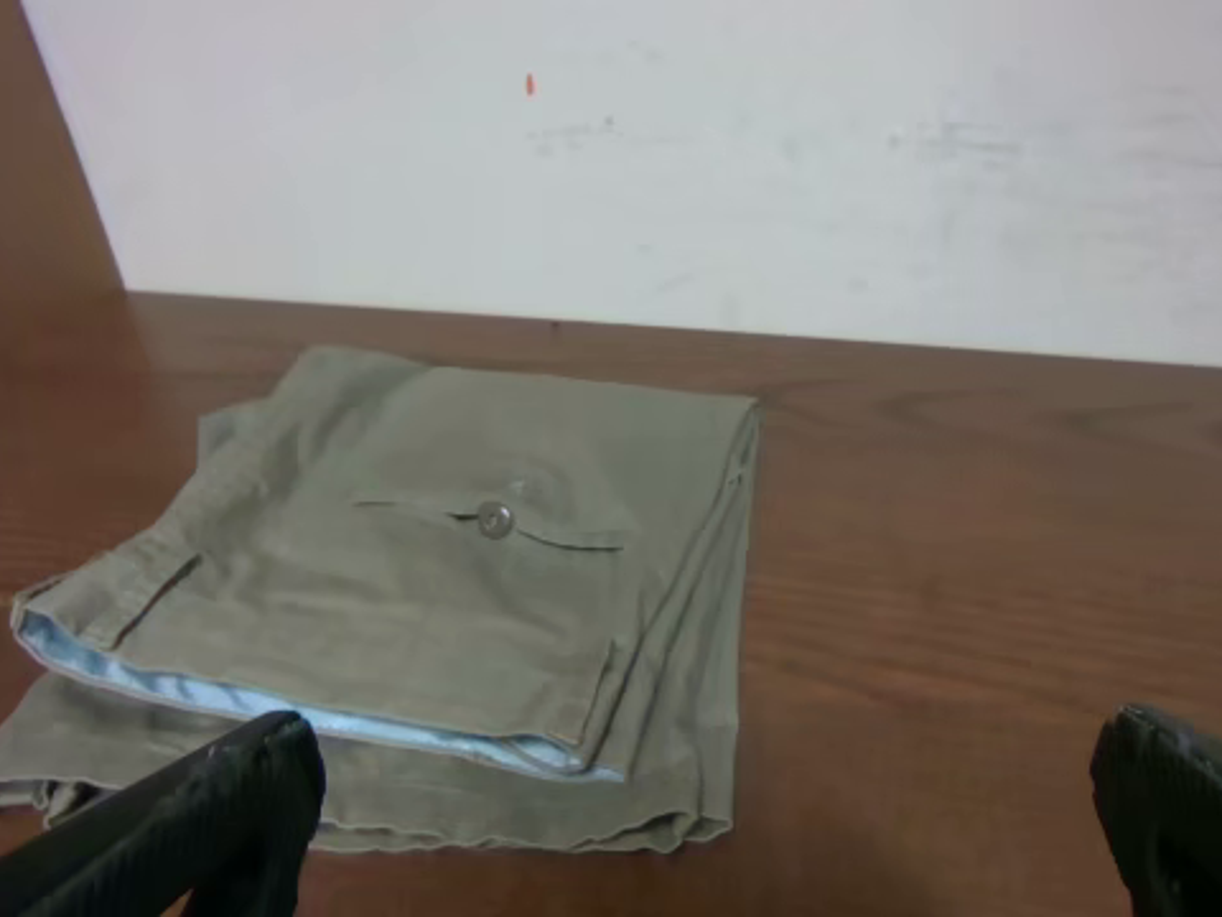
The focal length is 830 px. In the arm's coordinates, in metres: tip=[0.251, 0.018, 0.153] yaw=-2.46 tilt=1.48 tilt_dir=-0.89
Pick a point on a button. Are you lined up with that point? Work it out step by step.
Button: at (492, 513)
Going straight down, the gripper lands: below the image
Gap right in the image ~ -0.091 m
Gap up in the image ~ 0.240 m
Image right, in the arm's axes = (cos(yaw), sin(yaw)) = (cos(-2.46), sin(-2.46)) = (-0.777, -0.630)
Image up, in the arm's axes = (-sin(yaw), cos(yaw)) = (0.630, -0.777)
Move = gap right * image right + gap up * image up = -0.091 * (-0.777, -0.630) + 0.240 * (0.630, -0.777) = (0.222, -0.129) m
New position = tip + move = (0.251, 0.018) + (0.222, -0.129) = (0.473, -0.111) m
Length of the move = sqrt(0.222**2 + (-0.129)**2) = 0.257 m
Lined up (within 0.02 m)? 0.257 >= 0.02, so no
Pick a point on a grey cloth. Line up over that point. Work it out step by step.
Grey cloth: at (497, 658)
Going straight down, the gripper lands: below the image
Gap right in the image ~ -0.071 m
Gap up in the image ~ 0.154 m
Image right, in the arm's axes = (cos(yaw), sin(yaw)) = (cos(-2.46), sin(-2.46)) = (-0.777, -0.630)
Image up, in the arm's axes = (-sin(yaw), cos(yaw)) = (0.630, -0.777)
Move = gap right * image right + gap up * image up = -0.071 * (-0.777, -0.630) + 0.154 * (0.630, -0.777) = (0.152, -0.075) m
New position = tip + move = (0.251, 0.018) + (0.152, -0.075) = (0.403, -0.057) m
Length of the move = sqrt(0.152**2 + (-0.075)**2) = 0.169 m
Lined up before the move (within 0.02 m)? 0.169 >= 0.02, so no
